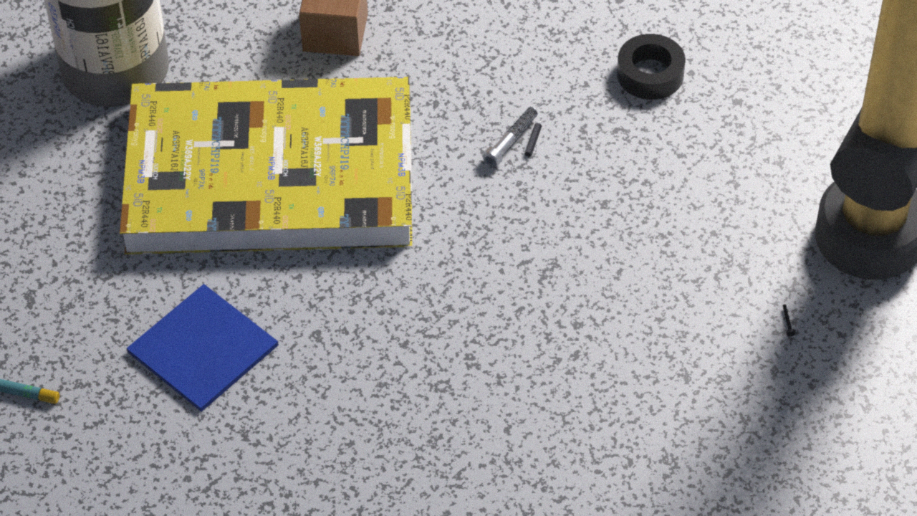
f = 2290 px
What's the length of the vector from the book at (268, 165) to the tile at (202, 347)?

Approximately 0.16 m.

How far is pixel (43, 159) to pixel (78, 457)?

Looks like 0.28 m.

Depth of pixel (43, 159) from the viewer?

The camera is 1.81 m from pixel (43, 159).

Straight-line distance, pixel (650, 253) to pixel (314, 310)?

They're about 0.26 m apart.

